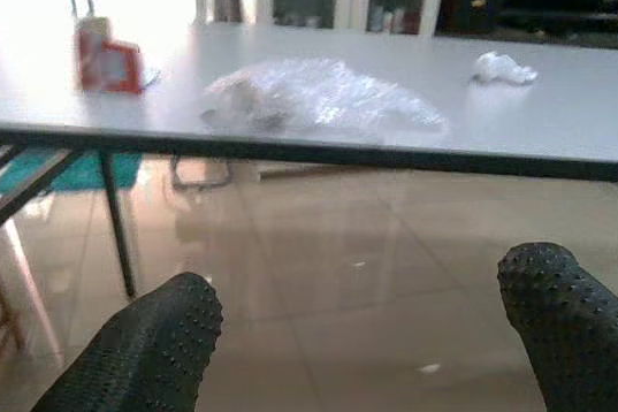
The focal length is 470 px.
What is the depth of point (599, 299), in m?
0.076
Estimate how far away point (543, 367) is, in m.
0.081
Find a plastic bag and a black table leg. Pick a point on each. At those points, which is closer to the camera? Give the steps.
Plastic bag: pixel (300, 94), depth ≈ 39.2 cm
Black table leg: pixel (113, 210), depth ≈ 102.7 cm
Comparison: 39.2 < 102.7
Answer: plastic bag
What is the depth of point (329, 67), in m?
0.436
